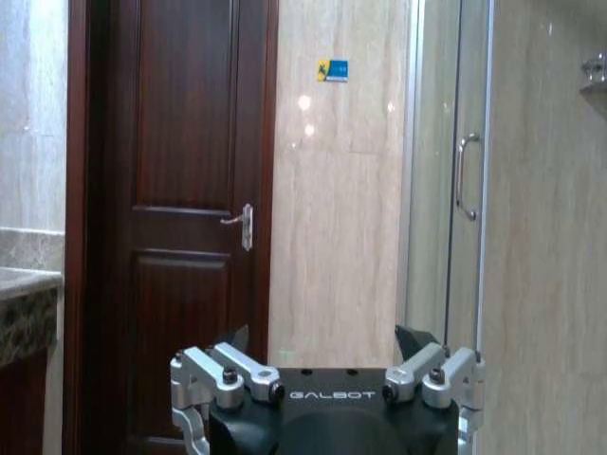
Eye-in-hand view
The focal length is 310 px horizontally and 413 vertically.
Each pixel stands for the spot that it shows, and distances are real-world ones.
A straight line from the point at [131, 426] to the point at [114, 176] would be 0.8 m long.
Between the point at [160, 221] and the point at [459, 149], the more distant from the lens is the point at [160, 221].
By my estimate, the point at [448, 215] is 0.9 m from the camera.
